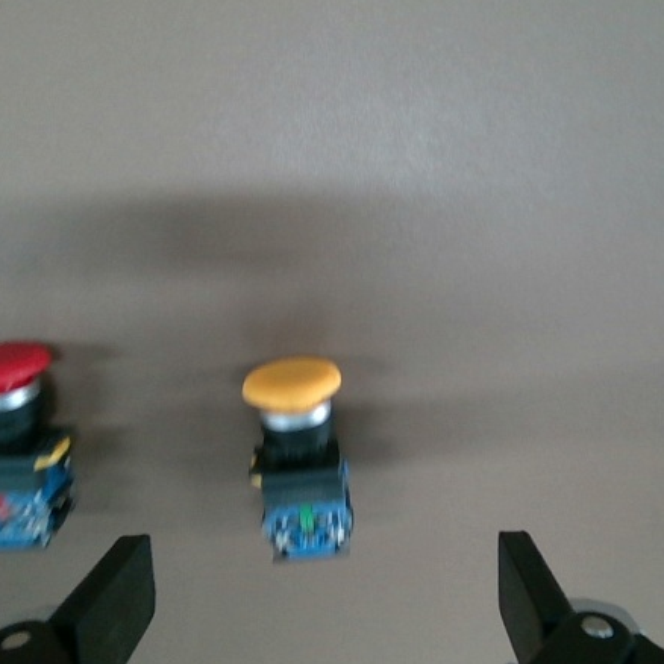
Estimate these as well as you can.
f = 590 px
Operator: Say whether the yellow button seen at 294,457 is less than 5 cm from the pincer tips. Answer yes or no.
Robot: No
